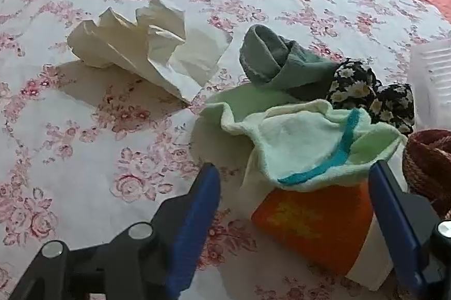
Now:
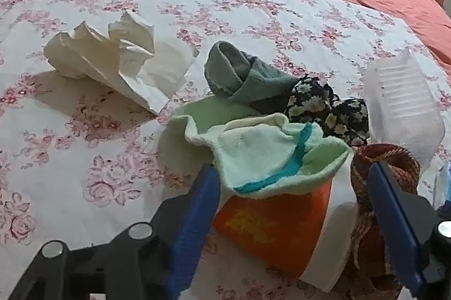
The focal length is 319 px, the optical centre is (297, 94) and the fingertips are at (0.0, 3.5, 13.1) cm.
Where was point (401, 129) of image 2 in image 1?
out of view
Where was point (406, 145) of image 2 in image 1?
out of view
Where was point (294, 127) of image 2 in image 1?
[340, 114]
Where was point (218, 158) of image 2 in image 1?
[259, 147]
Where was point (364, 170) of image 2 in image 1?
[418, 158]
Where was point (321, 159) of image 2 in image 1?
[372, 146]
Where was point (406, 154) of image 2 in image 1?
out of view
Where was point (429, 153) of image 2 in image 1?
out of view
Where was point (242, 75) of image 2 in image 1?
[280, 60]
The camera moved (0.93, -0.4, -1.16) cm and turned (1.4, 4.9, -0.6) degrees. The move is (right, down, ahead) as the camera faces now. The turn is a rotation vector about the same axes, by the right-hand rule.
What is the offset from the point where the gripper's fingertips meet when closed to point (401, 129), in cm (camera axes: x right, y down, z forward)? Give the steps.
Same point in image 1: out of view, so can't triangulate
Depth by eye ≈ 17.4 cm
Right of the camera ≈ 5.9 cm
Down from the camera ≈ 2.0 cm
Offset = (right, down, depth) - fingertips = (5.9, 2.0, 17.4) - (0.0, 3.5, 13.1) = (5.9, -1.5, 4.3) cm
Would closing now pinch that exact spot? no
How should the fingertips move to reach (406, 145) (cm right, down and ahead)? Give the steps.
Same point in image 1: out of view, so can't triangulate
Depth by eye ≈ 17.0 cm
Right of the camera ≈ 6.1 cm
Down from the camera ≈ 2.8 cm
Offset = (right, down, depth) - fingertips = (6.1, 2.8, 17.0) - (0.0, 3.5, 13.1) = (6.1, -0.7, 3.9) cm
Would closing now pinch that exact spot? no
